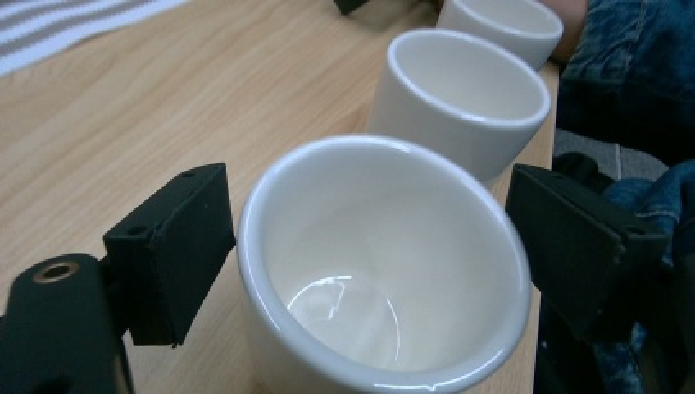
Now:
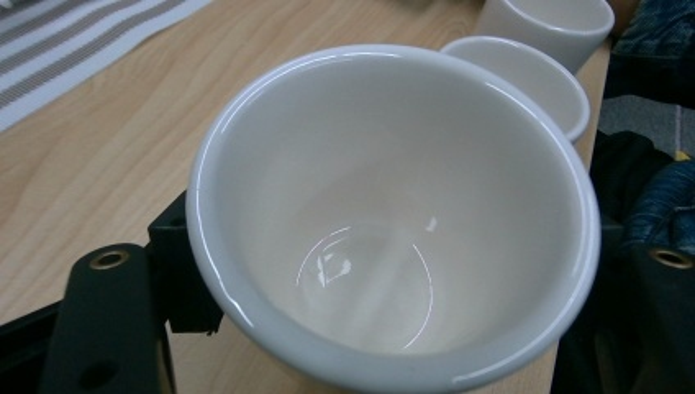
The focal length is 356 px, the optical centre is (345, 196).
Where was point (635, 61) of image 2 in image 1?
[583, 85]
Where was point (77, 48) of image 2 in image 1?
[0, 43]
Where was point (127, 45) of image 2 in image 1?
[62, 43]
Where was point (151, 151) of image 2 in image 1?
[75, 150]
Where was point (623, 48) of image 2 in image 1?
[571, 72]
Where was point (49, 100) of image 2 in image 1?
out of view
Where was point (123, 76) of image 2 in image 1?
[53, 73]
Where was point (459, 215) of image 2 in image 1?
[418, 202]
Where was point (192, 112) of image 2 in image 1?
[130, 112]
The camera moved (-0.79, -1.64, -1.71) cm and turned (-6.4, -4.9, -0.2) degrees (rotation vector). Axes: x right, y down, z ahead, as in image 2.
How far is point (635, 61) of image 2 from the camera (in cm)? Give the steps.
Same point in image 1: (583, 85)
Lens distortion: small
Without the rotation = (583, 85) rotated by (6.4, 4.9, 0.2) degrees = (643, 31)
Parallax in y = 31 - 61 = -30 px
Pixels from centre = 31 - 196 = -165 px
Depth = (focal length · move down - pixels from centre · move ahead) / parallax = (356 · (-1.64) - (-165) · (-1.71)) / (-30) = (-583.84 - 282.15) / (-30) = -865.99 / (-30) = 28.9 cm
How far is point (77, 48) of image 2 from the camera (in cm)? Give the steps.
Same point in image 1: (0, 43)
Lens distortion: small
Without the rotation = (0, 43) rotated by (6.4, 4.9, 0.2) degrees = (39, 6)
Parallax in y = 6 - 48 = -42 px
Pixels from centre = 6 - 196 = -190 px
Depth = (focal length · move down - pixels from centre · move ahead) / parallax = (356 · (-1.64) - (-190) · (-1.71)) / (-42) = (-583.84 - 324.9) / (-42) = -908.74 / (-42) = 21.6 cm
